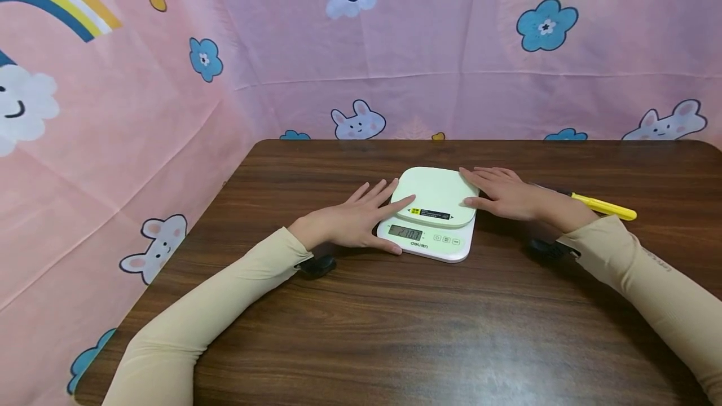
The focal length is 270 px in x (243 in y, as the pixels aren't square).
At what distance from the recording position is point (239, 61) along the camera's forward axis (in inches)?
22.30

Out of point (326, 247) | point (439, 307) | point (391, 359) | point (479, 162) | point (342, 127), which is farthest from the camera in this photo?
point (342, 127)

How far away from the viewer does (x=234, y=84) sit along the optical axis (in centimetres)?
60.2

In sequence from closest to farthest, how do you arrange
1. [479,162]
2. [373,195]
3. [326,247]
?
[326,247], [373,195], [479,162]

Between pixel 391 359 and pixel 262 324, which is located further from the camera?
pixel 262 324

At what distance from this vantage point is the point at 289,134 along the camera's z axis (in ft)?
2.291

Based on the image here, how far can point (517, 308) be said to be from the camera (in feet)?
1.177

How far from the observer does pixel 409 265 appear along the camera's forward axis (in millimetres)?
415

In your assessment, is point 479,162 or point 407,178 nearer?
point 407,178

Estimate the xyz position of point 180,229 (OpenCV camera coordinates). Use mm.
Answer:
(-342, 54, 484)

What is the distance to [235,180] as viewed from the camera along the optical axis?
1.984 feet

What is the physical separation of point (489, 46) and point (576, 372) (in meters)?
0.547

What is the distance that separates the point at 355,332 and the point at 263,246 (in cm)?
17.4

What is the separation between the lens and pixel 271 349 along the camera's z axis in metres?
0.347

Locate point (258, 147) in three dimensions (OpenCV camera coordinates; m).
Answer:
(-0.289, -0.156, 0.693)

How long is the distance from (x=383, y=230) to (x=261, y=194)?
283 millimetres

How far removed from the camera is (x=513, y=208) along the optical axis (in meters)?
0.392

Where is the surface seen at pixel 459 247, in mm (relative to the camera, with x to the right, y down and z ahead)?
(135, 78, 416)

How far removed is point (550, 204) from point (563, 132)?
32.1 cm

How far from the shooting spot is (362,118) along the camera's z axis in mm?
626

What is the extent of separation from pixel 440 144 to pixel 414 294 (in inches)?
15.64

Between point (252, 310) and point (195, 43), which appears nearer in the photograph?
point (252, 310)

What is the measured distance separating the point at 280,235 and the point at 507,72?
515 mm
